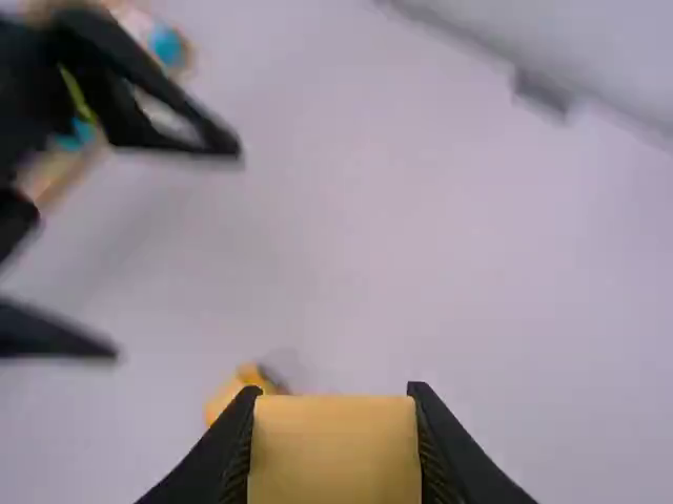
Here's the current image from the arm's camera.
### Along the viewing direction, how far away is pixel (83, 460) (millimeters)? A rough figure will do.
343

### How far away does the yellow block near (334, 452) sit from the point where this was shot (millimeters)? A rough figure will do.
80

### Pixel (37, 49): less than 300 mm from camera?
yep

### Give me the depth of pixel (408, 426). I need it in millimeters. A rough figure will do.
82

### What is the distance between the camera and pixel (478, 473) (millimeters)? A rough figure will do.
57

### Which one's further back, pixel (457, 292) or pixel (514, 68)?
pixel (514, 68)

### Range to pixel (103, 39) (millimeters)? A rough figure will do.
160

